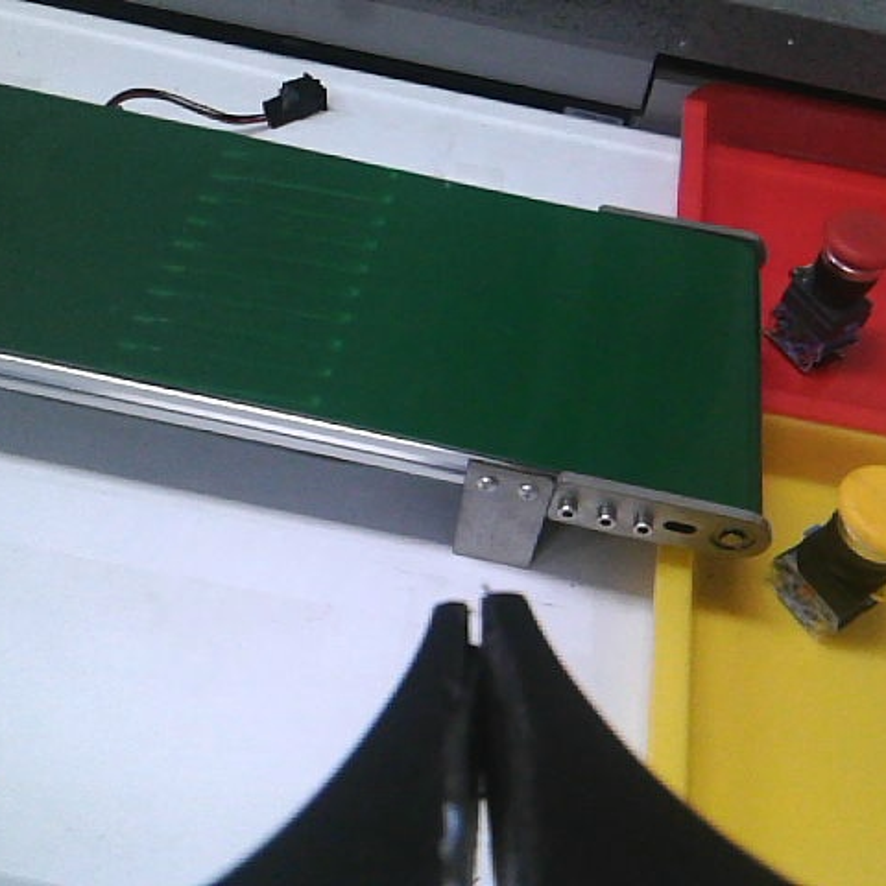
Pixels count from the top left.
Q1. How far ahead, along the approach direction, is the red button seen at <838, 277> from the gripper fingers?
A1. Close to 32.3 cm.

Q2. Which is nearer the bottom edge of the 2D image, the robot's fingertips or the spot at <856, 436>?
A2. The robot's fingertips are nearer the bottom of the 2D image than the spot at <856, 436>.

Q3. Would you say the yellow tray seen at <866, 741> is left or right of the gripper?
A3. It's right for the yellow tray seen at <866, 741>.

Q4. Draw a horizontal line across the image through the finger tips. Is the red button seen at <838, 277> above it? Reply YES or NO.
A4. YES.

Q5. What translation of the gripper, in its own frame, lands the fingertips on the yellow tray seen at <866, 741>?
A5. The gripper should go 14.8 cm right, 16.9 cm down and 19.2 cm forward.

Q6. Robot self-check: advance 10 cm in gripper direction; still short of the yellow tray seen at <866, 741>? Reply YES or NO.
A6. YES.

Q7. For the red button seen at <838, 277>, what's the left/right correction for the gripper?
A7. Roughly 16.4 cm right.

